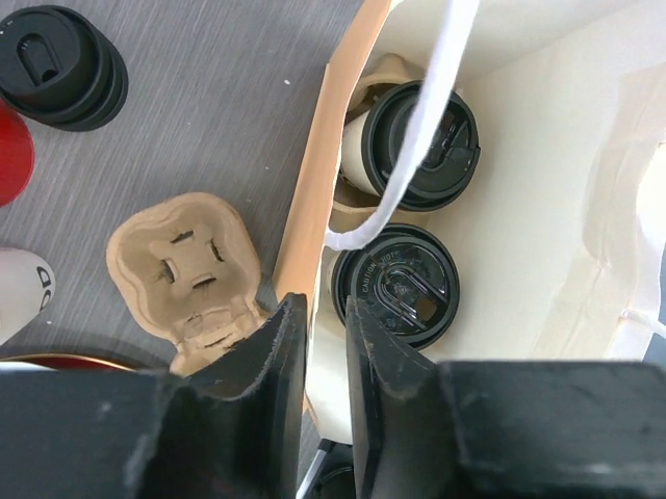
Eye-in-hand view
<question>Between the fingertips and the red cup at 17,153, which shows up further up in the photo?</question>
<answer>the red cup at 17,153</answer>
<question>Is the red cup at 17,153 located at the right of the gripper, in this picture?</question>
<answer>no</answer>
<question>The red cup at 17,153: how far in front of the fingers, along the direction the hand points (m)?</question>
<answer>0.188</answer>
